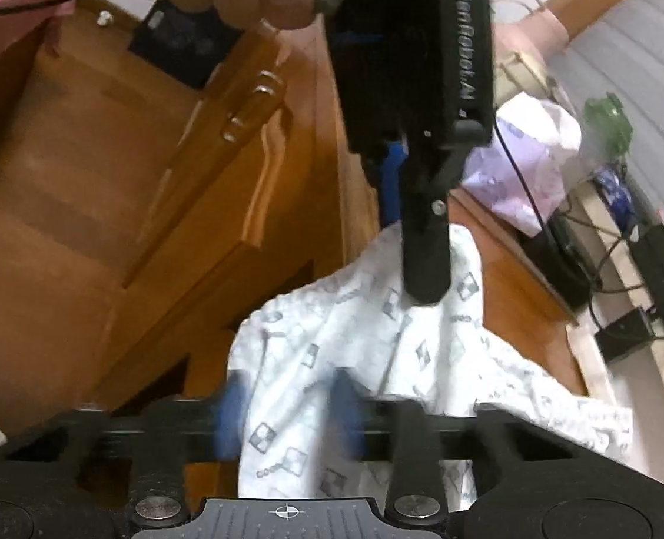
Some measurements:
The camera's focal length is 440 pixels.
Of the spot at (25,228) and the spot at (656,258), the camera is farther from the spot at (25,228).
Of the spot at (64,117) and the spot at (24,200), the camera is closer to the spot at (24,200).
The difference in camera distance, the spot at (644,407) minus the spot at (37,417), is -27.2 centimetres.
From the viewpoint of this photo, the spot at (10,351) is 66.6 centimetres away.
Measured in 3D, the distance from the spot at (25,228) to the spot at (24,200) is 8.3 centimetres.
